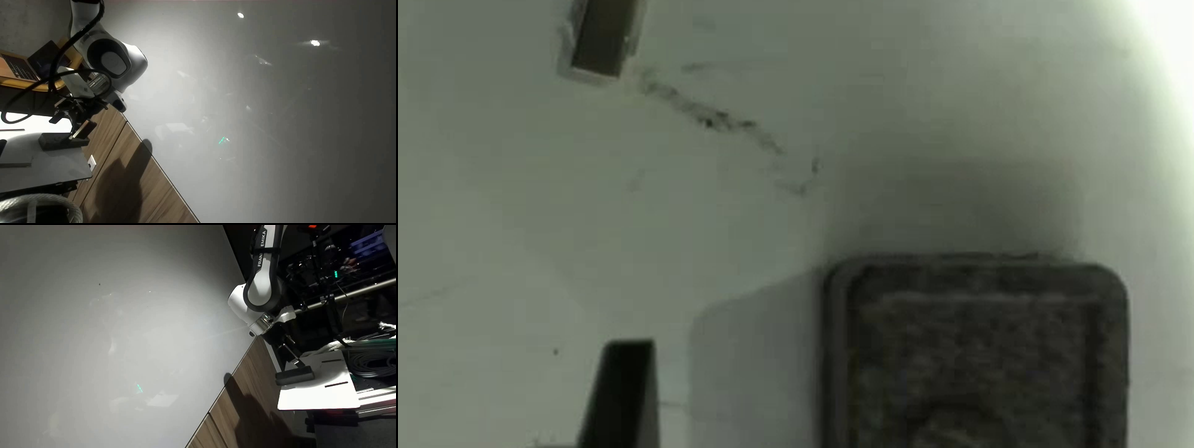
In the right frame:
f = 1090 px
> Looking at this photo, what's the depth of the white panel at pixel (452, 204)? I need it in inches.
Roughly 8.6 inches.
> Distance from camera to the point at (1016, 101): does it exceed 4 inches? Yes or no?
Yes
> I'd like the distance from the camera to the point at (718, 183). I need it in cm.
The depth is 22.1 centimetres.
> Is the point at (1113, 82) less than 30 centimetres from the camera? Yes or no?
Yes
